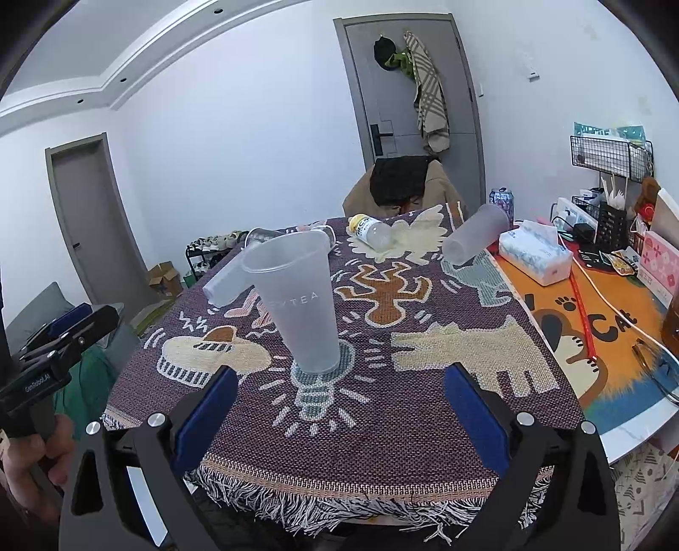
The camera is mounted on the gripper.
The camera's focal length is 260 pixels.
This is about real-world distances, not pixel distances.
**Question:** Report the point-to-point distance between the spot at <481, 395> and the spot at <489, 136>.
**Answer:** Straight line: 190 cm.

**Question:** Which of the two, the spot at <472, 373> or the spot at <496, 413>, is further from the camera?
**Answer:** The spot at <472, 373>, by depth.

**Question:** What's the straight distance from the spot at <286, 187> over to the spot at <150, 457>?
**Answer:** They're about 206 cm apart.

